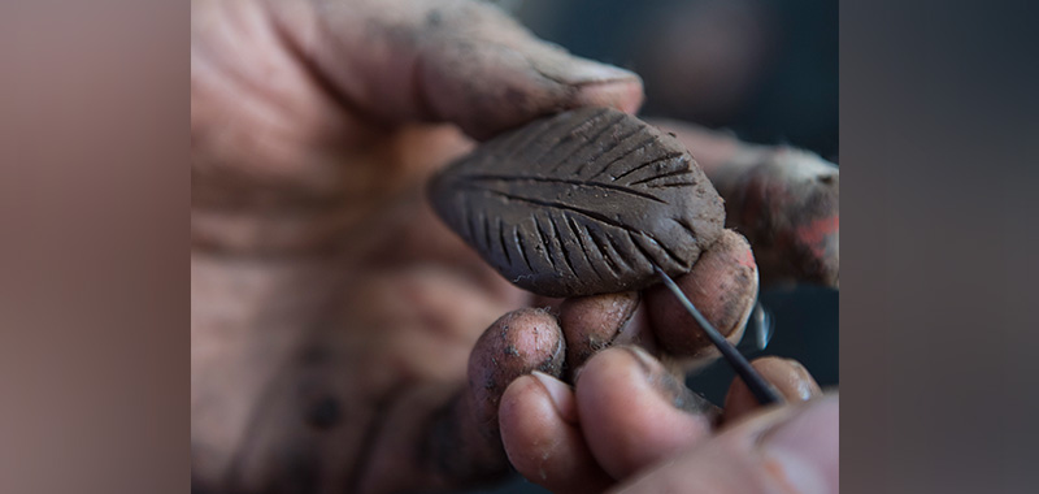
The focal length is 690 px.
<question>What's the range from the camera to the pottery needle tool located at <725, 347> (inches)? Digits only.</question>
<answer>4.7</answer>
